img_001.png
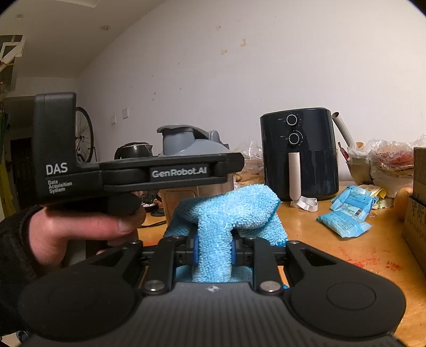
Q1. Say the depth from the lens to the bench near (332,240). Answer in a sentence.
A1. Measured from the camera, the bench near (332,240) is 30.8 cm away.

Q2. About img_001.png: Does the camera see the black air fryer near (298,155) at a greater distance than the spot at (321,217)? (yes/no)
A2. yes

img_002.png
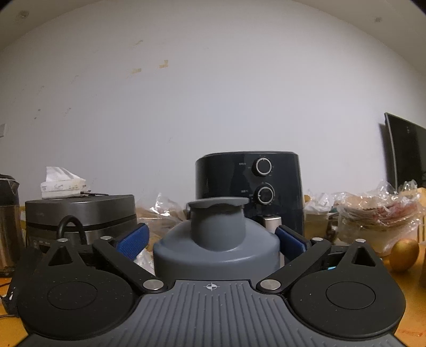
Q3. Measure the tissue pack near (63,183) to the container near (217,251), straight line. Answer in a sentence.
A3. In the real scene, the tissue pack near (63,183) and the container near (217,251) are separated by 45.4 cm, point to point.

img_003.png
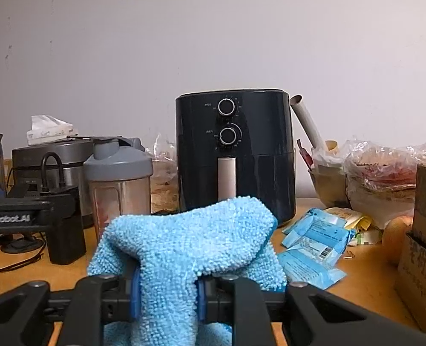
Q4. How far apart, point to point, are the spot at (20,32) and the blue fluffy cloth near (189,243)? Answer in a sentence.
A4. distance from the spot at (20,32) to the blue fluffy cloth near (189,243) is roughly 153.2 cm

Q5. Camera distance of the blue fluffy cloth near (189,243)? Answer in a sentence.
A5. The blue fluffy cloth near (189,243) appears at a camera distance of 11.1 cm.

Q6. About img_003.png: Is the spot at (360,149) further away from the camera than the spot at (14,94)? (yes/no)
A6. no

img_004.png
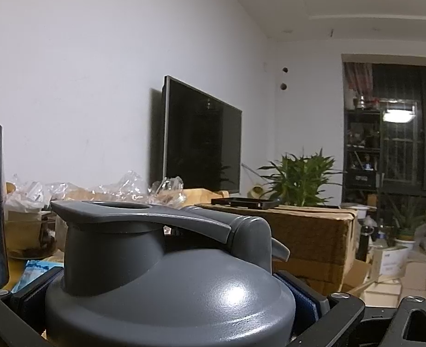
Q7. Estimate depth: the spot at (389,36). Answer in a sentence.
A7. The spot at (389,36) appears at a camera distance of 293.1 cm.

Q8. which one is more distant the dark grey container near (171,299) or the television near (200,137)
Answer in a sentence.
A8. Out of the dark grey container near (171,299) and the television near (200,137), the one further from the camera is the television.

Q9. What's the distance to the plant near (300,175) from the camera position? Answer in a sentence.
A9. From the viewpoint of this photo, the plant near (300,175) is 206.9 cm away.

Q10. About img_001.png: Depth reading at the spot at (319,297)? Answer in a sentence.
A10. The camera sees the spot at (319,297) at a depth of 4.7 cm.

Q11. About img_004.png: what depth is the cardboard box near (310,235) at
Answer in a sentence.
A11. From where the picture was taken, the cardboard box near (310,235) is about 44.8 cm away.

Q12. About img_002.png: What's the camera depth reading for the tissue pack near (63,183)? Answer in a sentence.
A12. Looking through the camera, the tissue pack near (63,183) is about 37.5 cm away.

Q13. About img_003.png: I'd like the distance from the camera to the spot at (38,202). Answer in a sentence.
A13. The camera sees the spot at (38,202) at a depth of 18.1 cm.

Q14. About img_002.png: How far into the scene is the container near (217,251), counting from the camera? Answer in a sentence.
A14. The camera sees the container near (217,251) at a depth of 9.5 cm.

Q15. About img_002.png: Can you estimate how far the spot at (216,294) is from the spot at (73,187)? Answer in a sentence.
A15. The distance from the spot at (73,187) to the spot at (216,294) is 45.8 cm.

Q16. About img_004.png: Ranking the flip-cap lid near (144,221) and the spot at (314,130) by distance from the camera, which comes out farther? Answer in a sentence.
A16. When the flip-cap lid near (144,221) and the spot at (314,130) are compared by camera distance, the farther is the spot at (314,130).

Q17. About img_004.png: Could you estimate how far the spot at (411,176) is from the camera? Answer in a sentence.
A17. As far as I can tell, the spot at (411,176) is 314.0 cm from the camera.

